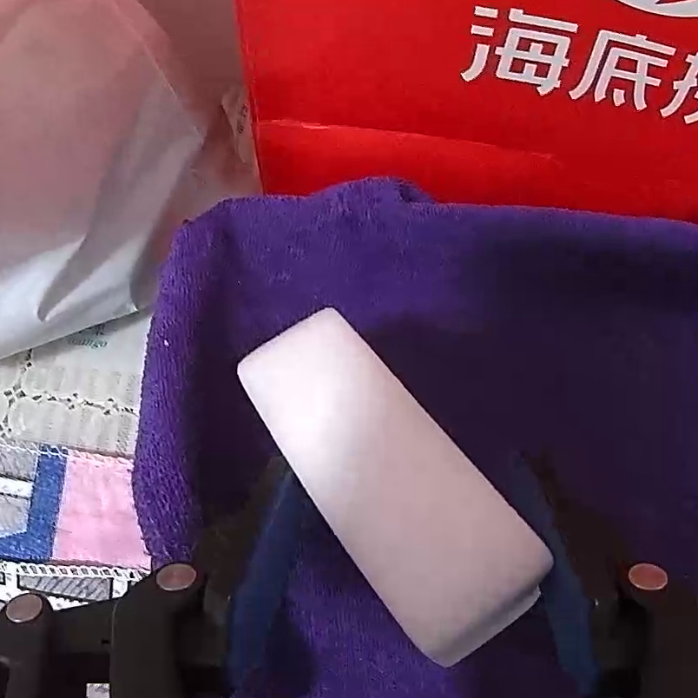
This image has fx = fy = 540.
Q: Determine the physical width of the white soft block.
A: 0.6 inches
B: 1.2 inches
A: B
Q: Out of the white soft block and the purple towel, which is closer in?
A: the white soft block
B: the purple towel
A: A
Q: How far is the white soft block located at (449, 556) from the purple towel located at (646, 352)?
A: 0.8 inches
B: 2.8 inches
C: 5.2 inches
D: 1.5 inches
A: C
